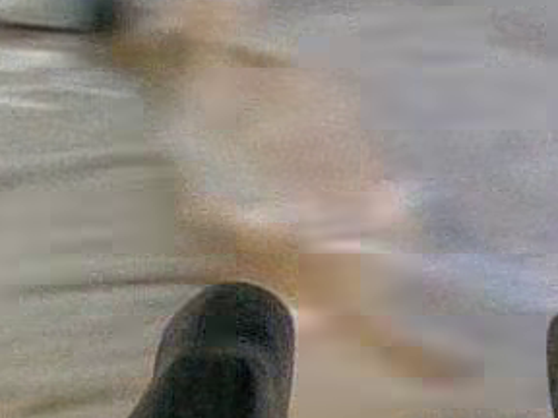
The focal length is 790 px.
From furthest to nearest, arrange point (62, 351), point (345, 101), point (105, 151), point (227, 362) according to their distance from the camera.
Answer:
point (105, 151), point (62, 351), point (345, 101), point (227, 362)

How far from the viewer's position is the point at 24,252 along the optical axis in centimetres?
33.8

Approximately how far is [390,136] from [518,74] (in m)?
0.061

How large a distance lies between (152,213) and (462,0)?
158 mm

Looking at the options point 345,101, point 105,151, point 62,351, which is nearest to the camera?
point 345,101

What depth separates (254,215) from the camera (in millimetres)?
239

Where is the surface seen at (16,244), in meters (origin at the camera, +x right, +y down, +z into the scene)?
(-0.109, 0.016, 0.340)

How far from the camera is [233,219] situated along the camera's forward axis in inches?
9.37

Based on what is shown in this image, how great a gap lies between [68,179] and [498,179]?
20.1cm

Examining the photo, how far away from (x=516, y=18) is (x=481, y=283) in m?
0.135

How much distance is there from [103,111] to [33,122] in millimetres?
32

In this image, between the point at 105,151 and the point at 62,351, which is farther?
the point at 105,151

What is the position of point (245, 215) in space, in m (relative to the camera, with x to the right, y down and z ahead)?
(-0.010, 0.003, 0.239)

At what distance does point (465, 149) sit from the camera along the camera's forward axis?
10.19 inches

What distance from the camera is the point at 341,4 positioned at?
311 mm

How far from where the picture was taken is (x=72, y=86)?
1.323ft

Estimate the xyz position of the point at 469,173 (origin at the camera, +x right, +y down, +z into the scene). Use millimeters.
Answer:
(62, -12, 251)

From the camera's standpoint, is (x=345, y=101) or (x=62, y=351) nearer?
(x=345, y=101)

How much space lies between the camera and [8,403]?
0.295 meters

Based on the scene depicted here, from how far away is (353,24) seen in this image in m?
0.301

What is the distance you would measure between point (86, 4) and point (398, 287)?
27.5cm

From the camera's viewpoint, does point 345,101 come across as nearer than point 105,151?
Yes

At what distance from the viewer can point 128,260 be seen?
33.6cm
